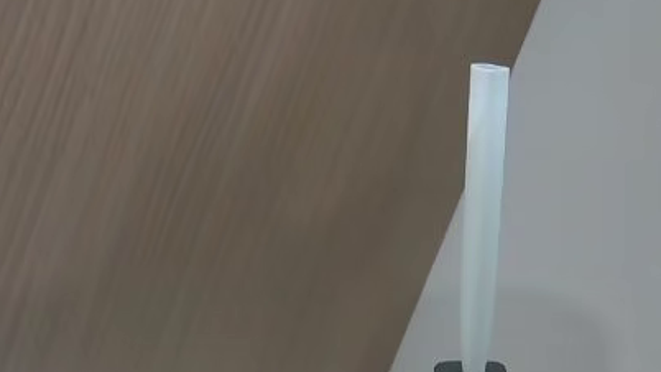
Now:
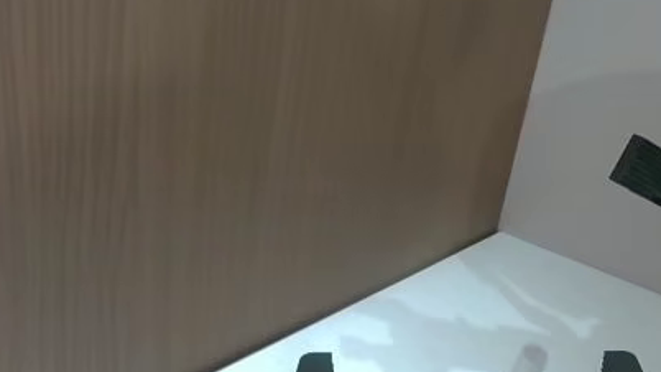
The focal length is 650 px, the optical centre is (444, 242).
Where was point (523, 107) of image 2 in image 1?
[413, 305]
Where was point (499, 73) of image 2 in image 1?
[395, 276]
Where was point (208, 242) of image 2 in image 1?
out of view
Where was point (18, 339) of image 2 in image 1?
out of view
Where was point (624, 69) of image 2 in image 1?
[510, 288]
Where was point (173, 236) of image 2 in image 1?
out of view
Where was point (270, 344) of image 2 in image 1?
out of view
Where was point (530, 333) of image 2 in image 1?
out of view
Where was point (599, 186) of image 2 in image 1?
out of view
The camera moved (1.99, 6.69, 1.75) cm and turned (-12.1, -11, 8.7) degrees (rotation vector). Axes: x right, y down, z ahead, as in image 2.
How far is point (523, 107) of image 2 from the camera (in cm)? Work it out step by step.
Same point in image 1: (413, 305)
Lens distortion: small
With the camera's turn undone = (413, 305) rotated by (12.1, 11, -8.7) degrees = (538, 162)
Disparity in y = 162 − 107 = 55 px
Pixels from centre = 162 − 242 = -80 px
Depth = (focal length × move down − pixels from centre × move ahead) ÷ disparity = (650 × 6.69 − (-80) × 1.75) ÷ 55 = (4348.5 − (-140)) ÷ 55 = 4488.5 ÷ 55 = 81.6 cm
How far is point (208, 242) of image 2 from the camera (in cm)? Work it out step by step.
Same point in image 1: out of view, so can't triangulate
Depth by eye ≈ 42.8 cm
